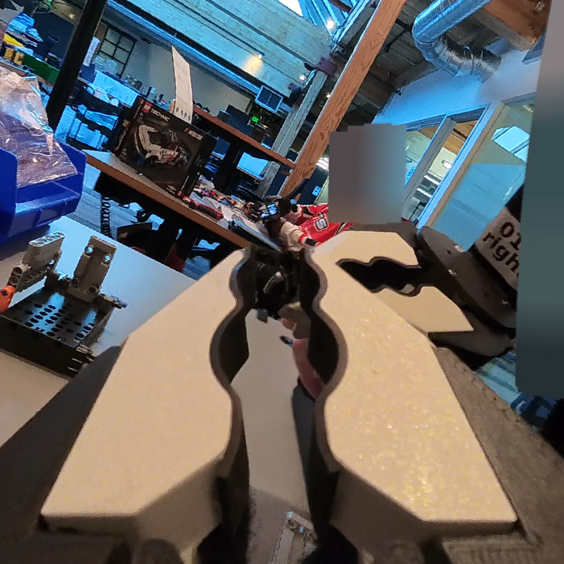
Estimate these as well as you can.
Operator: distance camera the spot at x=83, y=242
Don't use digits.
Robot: six hundred eighteen millimetres
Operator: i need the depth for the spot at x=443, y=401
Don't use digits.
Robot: eighty-one millimetres
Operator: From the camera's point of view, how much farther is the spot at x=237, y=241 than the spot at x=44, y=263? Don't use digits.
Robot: one thousand three hundred sixty-nine millimetres
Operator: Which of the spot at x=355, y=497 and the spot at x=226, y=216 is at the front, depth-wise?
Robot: the spot at x=355, y=497
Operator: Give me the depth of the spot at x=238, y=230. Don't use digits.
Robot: one thousand seven hundred fifty-five millimetres
